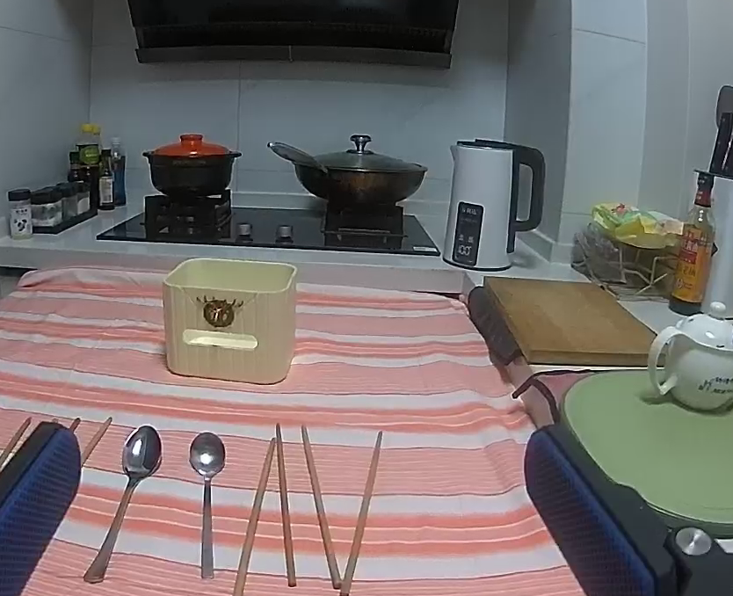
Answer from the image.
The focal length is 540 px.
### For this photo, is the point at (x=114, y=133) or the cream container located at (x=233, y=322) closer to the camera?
The cream container located at (x=233, y=322) is closer.

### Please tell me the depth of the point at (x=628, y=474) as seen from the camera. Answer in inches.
That's 16.1 in.

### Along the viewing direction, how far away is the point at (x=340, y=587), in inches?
Close to 14.8 in.

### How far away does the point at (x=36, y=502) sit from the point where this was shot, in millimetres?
The depth is 83 mm.

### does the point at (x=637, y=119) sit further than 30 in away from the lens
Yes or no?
Yes

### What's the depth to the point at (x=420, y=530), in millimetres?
Depth: 446 mm.

